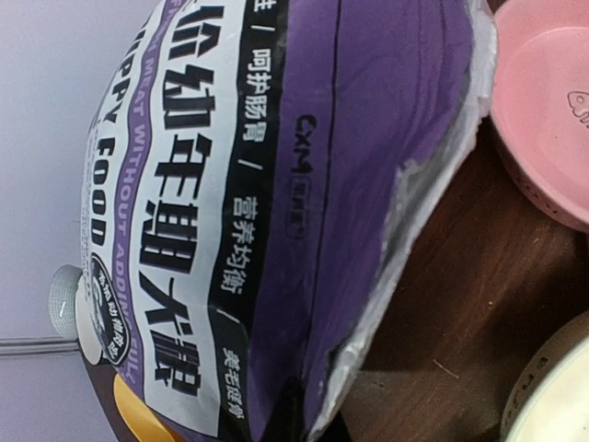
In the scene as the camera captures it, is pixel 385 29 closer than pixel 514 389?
Yes

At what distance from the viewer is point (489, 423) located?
0.130 m

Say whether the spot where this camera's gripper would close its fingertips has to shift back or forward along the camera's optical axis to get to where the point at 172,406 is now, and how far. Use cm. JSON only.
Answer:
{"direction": "forward", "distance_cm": 2.0}

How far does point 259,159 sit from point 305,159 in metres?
0.015

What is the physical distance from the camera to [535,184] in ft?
0.306

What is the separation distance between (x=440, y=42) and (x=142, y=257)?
0.127 meters

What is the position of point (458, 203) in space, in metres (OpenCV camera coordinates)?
(0.087, -0.015, 0.157)

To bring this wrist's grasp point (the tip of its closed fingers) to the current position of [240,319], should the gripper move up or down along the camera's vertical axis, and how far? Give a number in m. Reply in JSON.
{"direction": "up", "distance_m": 0.025}

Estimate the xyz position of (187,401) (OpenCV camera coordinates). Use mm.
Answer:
(-48, 70, 109)

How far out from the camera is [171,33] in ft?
0.356

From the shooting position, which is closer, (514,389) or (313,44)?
(313,44)

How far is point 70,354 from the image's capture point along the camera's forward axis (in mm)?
509

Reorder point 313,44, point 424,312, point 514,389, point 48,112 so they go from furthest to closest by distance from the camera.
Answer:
point 48,112, point 424,312, point 514,389, point 313,44

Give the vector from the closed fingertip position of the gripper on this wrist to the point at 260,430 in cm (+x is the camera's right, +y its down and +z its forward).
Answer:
(-1.6, 1.8, 0.2)

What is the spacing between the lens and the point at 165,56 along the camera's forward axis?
0.356 ft

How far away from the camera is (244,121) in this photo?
94 millimetres

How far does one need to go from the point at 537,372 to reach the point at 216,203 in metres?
0.142

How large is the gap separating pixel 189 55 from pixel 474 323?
0.611ft

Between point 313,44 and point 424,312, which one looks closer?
point 313,44

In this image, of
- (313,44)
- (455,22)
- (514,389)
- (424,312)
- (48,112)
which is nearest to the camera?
(455,22)

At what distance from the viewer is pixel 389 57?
0.078 meters

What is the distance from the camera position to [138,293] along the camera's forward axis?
11.4cm

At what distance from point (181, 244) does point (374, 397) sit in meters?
0.148

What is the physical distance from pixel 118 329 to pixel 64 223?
426 millimetres

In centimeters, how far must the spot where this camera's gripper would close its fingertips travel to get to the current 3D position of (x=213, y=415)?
4.2

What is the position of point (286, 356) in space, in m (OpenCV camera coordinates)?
(-0.005, 0.039, 0.091)

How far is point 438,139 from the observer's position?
0.227ft
